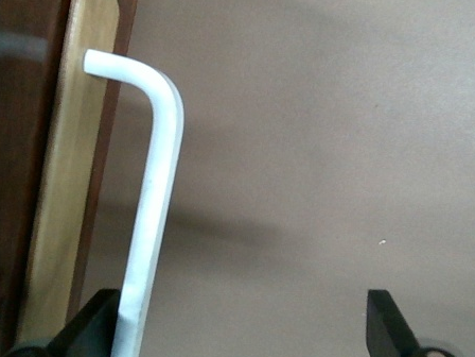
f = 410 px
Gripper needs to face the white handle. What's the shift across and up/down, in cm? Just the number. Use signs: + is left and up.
(+4.4, +9.4)
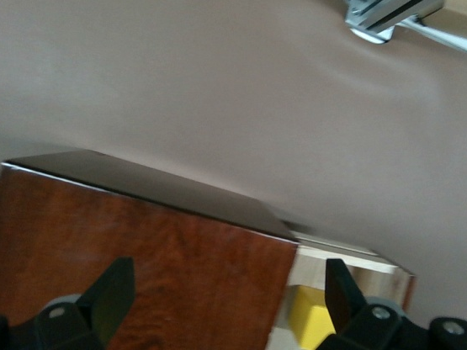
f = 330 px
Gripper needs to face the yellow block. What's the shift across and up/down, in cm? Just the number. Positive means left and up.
(-7.4, -13.5)
